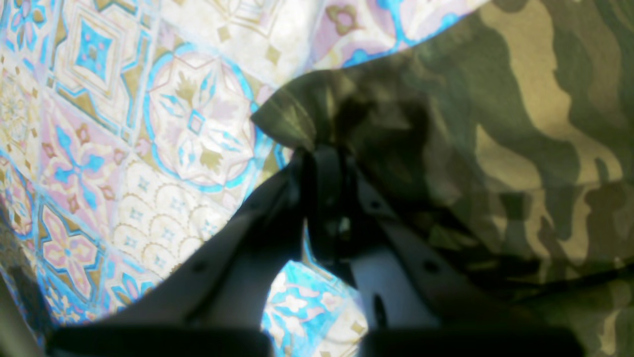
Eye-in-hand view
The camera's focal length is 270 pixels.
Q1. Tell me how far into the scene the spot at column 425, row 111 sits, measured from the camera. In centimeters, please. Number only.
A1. 11.7

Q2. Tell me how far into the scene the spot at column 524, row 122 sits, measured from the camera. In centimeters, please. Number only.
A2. 10.8

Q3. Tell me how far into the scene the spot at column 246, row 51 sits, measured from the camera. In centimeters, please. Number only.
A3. 14.2

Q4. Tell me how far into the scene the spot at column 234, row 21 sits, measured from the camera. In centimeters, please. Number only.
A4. 14.0

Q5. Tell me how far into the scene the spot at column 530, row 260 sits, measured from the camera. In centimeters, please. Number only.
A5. 12.3

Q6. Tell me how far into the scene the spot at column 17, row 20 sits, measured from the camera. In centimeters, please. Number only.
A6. 19.0

